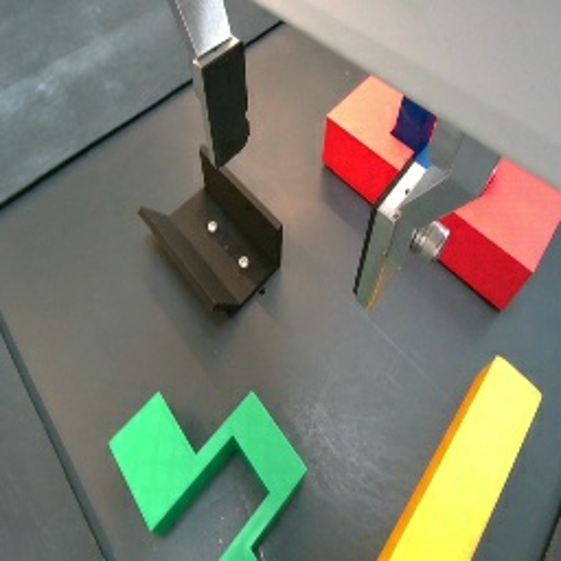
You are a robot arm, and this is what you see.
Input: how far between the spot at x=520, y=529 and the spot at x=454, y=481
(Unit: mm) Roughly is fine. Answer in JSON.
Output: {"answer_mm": 72}
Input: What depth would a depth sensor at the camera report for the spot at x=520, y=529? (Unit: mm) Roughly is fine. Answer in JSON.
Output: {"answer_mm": 255}
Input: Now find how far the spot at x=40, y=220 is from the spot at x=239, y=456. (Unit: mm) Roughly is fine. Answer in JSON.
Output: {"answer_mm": 309}
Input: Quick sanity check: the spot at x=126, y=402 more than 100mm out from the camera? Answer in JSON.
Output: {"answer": true}
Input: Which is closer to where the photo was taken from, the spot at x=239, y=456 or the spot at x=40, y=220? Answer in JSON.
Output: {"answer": "spot at x=239, y=456"}
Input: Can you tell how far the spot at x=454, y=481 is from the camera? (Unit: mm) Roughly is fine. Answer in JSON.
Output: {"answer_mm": 236}
